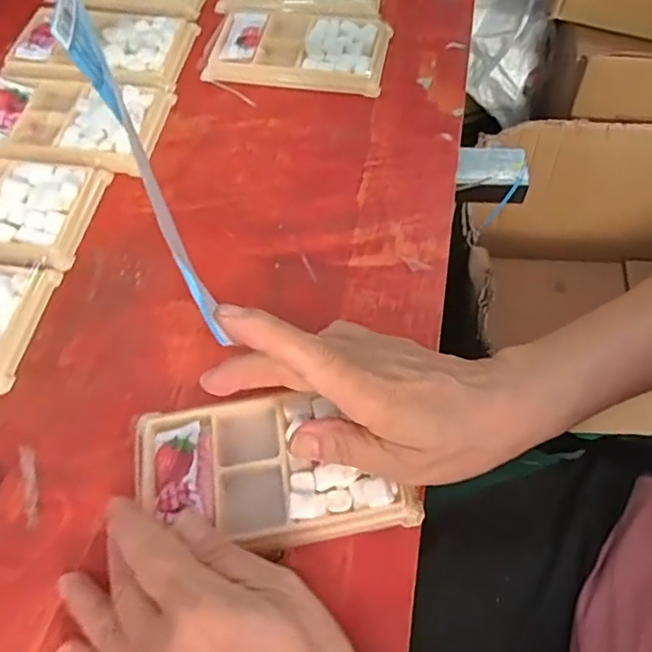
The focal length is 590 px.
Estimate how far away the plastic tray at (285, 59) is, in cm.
46.6
